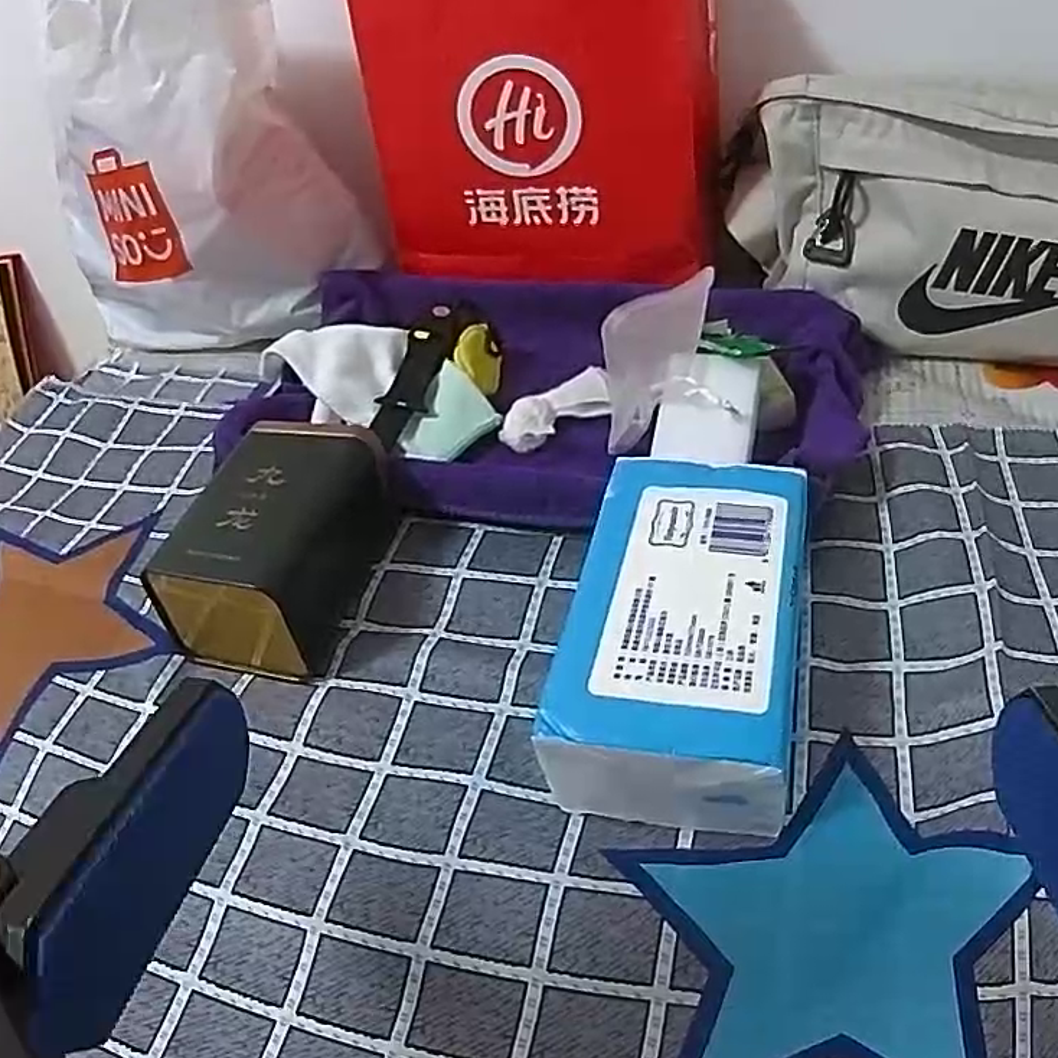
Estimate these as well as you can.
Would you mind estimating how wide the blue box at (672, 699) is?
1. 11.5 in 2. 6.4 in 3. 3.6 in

3

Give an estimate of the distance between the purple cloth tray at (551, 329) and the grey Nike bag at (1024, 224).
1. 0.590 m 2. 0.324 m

2

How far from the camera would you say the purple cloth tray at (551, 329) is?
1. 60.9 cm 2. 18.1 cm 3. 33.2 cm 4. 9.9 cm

1

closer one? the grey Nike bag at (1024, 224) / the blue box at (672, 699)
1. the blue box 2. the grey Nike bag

1

